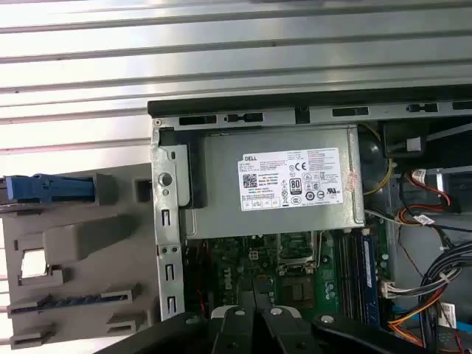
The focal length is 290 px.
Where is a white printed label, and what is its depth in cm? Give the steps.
Location: (293, 178)
Endpoints: (239, 183), (340, 175)
Size in pixels = √((340 - 239)² + (183 - 175)²) = 101 px
Real size ≈ 7.7 cm
Depth = focal length × real size / size in pixels = 290 × 7.7 / 101 = 22.1 cm
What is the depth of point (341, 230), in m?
0.35
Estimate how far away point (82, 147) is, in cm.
37.7
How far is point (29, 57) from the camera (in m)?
0.38
